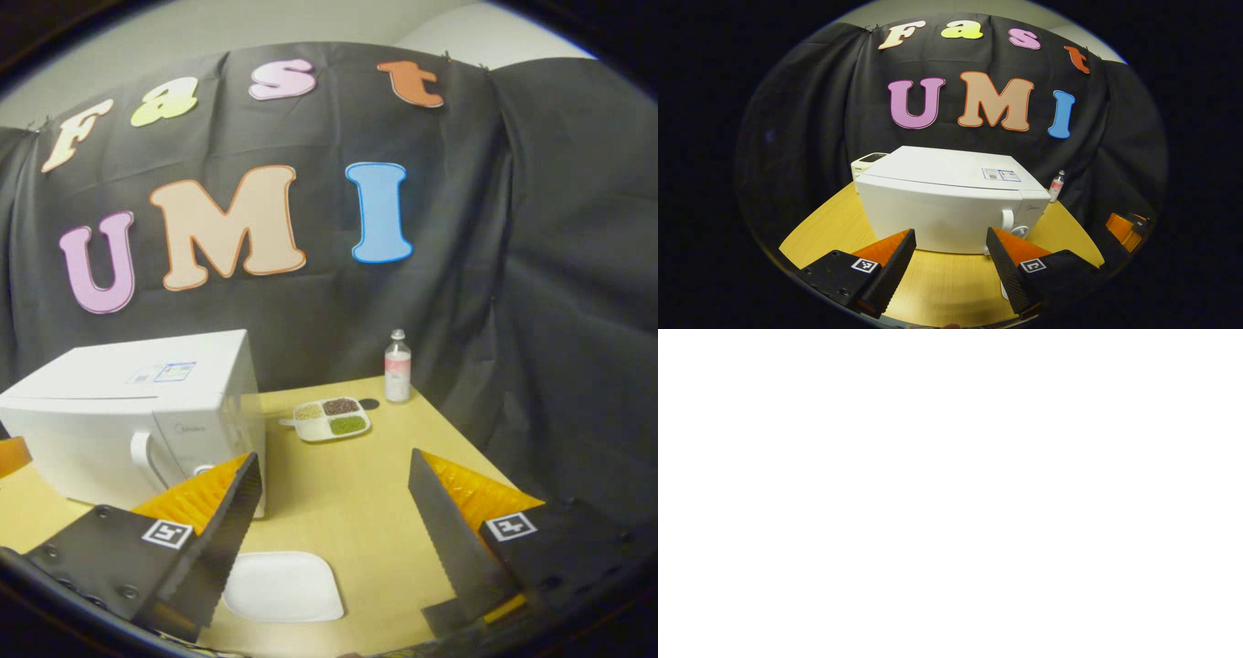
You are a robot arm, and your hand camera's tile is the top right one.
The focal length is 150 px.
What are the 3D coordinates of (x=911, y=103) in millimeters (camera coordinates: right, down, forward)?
(-186, -350, 627)

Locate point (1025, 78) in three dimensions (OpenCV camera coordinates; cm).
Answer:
(33.9, -46.0, 47.7)

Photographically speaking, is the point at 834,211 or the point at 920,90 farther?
the point at 920,90

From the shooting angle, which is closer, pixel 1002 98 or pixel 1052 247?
pixel 1052 247

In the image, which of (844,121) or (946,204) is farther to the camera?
(844,121)

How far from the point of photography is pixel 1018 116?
1.862 feet

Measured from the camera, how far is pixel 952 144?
0.68 meters

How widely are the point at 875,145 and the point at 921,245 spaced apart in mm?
639

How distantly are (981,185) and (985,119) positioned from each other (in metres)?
0.45

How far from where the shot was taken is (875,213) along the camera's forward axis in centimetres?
26.6

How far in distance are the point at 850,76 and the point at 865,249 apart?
38.84 inches

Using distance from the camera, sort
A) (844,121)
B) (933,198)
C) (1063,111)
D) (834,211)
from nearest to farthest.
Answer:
(933,198) → (834,211) → (1063,111) → (844,121)

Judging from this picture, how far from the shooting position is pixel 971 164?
365 mm

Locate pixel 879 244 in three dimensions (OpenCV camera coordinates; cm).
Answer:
(-6.1, 7.5, 9.9)

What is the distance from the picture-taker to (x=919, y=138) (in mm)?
692

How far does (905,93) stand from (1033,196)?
0.71m

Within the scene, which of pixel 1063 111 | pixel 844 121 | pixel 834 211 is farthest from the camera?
pixel 844 121

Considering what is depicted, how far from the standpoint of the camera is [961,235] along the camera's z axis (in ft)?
0.91

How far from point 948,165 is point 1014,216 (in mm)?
194

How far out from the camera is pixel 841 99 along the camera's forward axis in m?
0.57

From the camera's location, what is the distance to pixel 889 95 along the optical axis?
24.58 inches

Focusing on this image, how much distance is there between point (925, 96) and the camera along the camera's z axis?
1.967 feet

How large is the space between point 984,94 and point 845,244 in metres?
0.81
